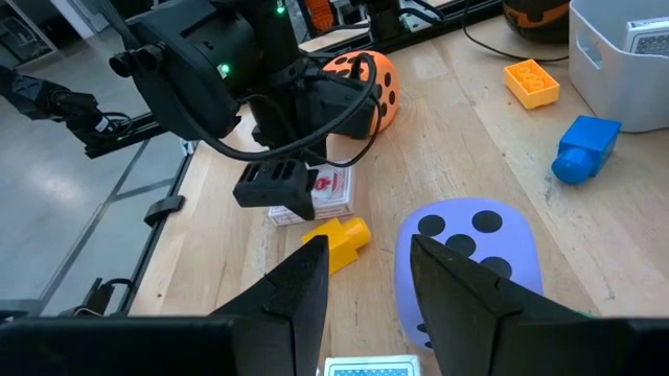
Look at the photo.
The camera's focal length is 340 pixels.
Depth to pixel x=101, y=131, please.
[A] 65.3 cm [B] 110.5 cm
A
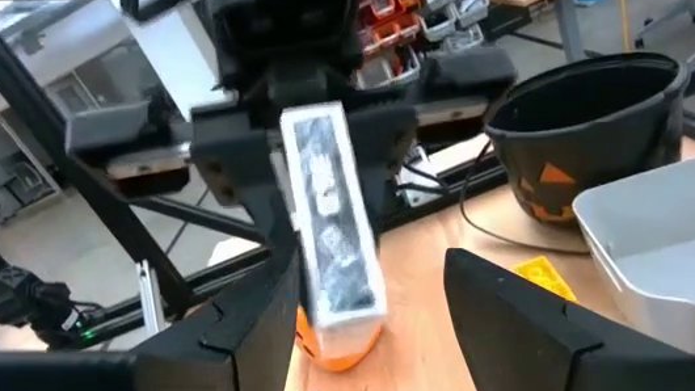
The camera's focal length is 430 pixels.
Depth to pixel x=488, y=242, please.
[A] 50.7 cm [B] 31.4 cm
A
